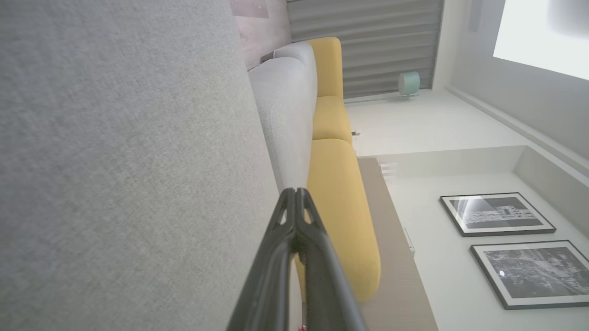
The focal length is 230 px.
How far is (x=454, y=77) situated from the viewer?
10.702 ft

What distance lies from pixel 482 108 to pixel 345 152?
87.61 inches

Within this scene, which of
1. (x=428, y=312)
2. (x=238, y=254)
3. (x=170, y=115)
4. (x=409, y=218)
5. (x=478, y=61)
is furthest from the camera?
(x=478, y=61)

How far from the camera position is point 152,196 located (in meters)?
0.153

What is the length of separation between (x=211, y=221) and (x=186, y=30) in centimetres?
18.0

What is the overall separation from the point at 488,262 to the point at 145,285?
174.4 cm

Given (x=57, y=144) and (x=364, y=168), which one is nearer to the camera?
(x=57, y=144)

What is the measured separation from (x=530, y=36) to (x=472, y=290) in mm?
2387

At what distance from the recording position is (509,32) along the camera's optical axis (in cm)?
215.8

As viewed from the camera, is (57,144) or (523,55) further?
(523,55)

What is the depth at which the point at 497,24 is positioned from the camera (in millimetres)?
2383

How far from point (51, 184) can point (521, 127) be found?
3017 mm

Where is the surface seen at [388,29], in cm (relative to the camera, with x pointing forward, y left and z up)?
(314.8, -133.5, 209.0)

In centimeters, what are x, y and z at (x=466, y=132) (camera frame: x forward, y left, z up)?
(219.1, -171.3, 42.9)

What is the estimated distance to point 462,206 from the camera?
1.696 m

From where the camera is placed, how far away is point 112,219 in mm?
126

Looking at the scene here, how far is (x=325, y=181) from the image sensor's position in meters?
1.302

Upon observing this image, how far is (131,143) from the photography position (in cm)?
14.0

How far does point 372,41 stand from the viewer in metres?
3.256

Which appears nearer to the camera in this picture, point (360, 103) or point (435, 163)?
point (435, 163)

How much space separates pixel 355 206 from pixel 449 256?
2.643 feet

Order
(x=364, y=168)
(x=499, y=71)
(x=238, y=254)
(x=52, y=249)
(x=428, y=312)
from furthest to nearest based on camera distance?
(x=499, y=71) → (x=364, y=168) → (x=428, y=312) → (x=238, y=254) → (x=52, y=249)

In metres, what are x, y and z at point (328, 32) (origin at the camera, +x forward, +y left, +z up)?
(3.254, -0.493, 2.096)
